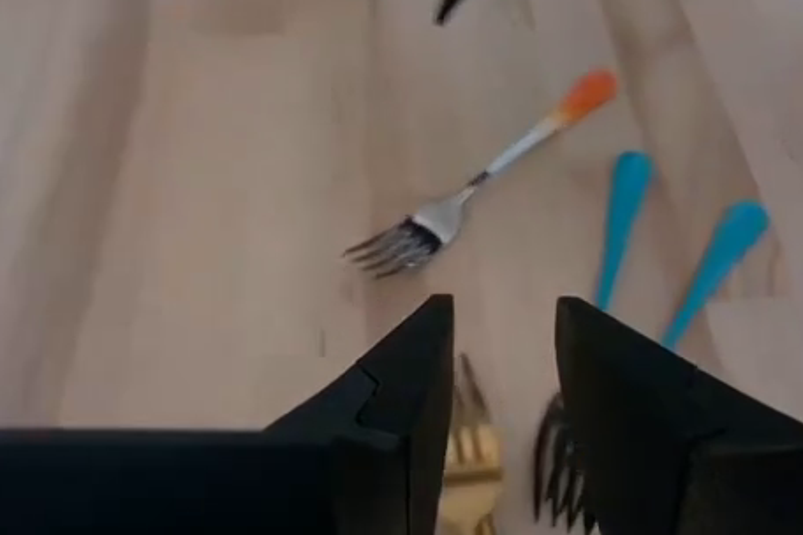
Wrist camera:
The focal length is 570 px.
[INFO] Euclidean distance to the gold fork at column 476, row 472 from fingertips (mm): 99
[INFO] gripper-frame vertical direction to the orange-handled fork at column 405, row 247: down
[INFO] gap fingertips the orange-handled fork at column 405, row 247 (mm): 139
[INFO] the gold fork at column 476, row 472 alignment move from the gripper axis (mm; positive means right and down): -5, 84
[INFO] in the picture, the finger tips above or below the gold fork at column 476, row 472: above
